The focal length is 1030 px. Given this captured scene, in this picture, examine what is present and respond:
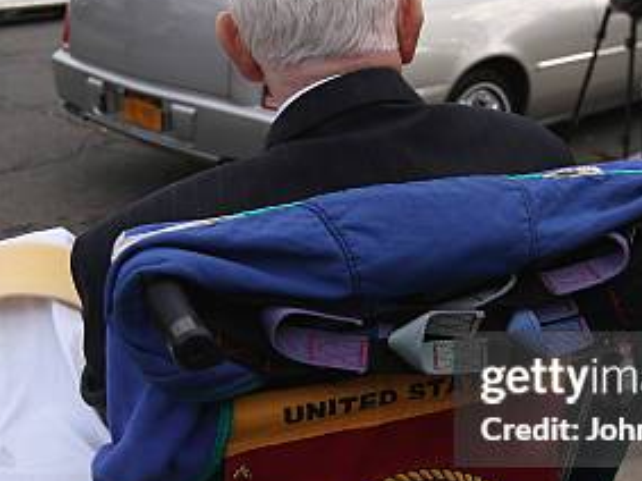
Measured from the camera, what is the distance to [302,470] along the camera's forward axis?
109 cm

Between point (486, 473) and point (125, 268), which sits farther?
point (486, 473)

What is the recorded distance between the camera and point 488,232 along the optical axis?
103 centimetres

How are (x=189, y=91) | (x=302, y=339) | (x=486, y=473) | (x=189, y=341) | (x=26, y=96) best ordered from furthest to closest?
(x=26, y=96)
(x=189, y=91)
(x=486, y=473)
(x=302, y=339)
(x=189, y=341)

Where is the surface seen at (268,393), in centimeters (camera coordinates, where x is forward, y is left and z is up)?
(103, 5, -15)

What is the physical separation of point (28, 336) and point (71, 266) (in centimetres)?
20

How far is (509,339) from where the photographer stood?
1.06 meters

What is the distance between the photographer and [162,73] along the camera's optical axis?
196 inches

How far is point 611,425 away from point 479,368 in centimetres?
35

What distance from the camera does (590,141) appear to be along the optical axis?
6.79 metres

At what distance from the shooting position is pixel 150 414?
100 centimetres

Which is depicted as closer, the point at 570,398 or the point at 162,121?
the point at 570,398

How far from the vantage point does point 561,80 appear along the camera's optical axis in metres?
5.99

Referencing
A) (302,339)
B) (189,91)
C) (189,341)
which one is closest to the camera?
(189,341)

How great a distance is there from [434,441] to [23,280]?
65cm

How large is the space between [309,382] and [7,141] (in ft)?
20.6

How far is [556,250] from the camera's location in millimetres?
1057

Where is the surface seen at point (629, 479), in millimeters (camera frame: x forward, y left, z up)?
(2853, -858, -666)

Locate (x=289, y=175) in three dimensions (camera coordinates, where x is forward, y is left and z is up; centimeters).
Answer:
(125, 4, 8)

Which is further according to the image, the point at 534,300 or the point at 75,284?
the point at 75,284

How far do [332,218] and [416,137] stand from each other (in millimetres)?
348

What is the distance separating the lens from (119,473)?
1.03 metres

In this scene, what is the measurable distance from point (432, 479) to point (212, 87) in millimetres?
3782
